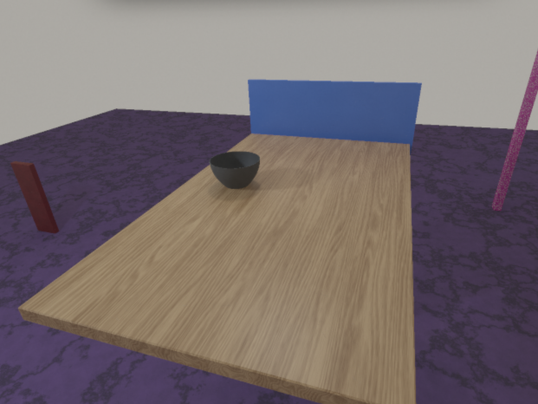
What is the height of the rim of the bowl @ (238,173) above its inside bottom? 6.7 cm.
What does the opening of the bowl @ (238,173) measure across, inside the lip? 13.5 cm.
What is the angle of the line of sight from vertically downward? 63 degrees.
